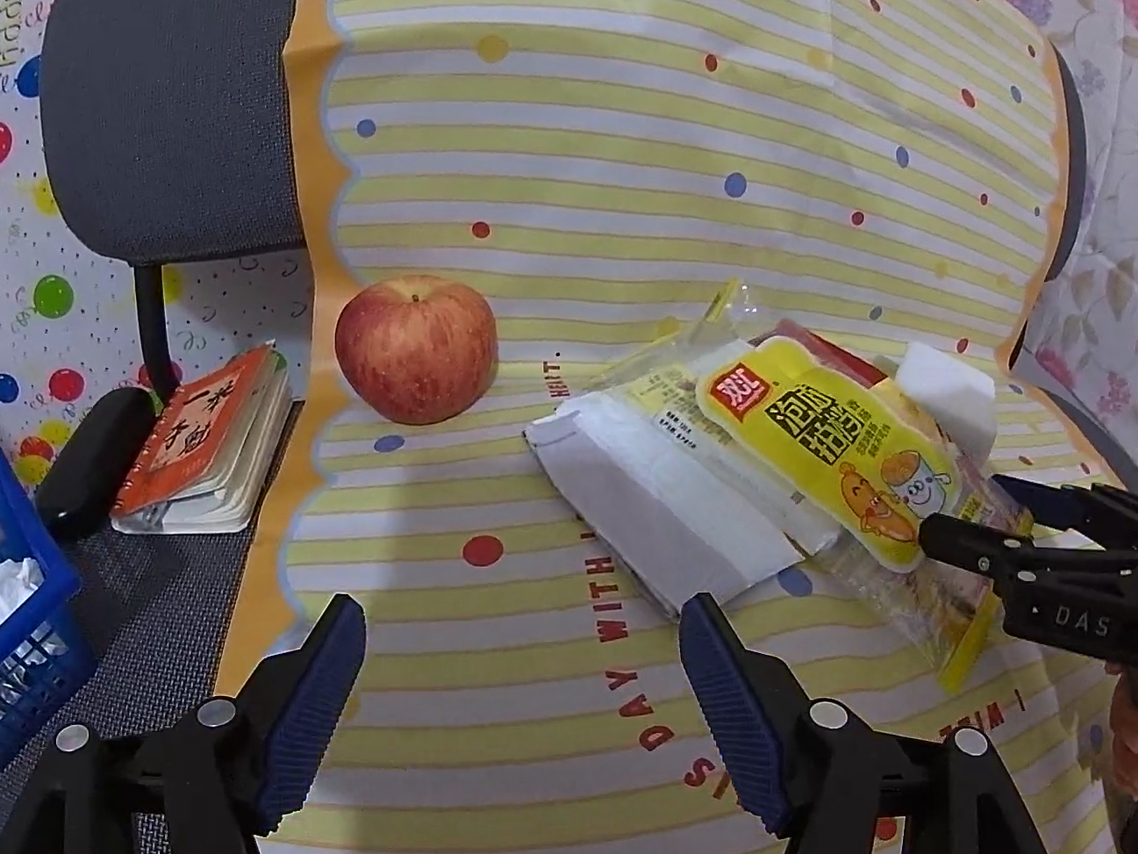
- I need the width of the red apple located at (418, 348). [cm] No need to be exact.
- around 8 centimeters
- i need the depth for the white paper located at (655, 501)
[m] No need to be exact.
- around 0.20 meters
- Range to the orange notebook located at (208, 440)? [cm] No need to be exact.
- around 21 centimeters
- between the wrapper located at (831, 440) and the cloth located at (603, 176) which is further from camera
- the cloth
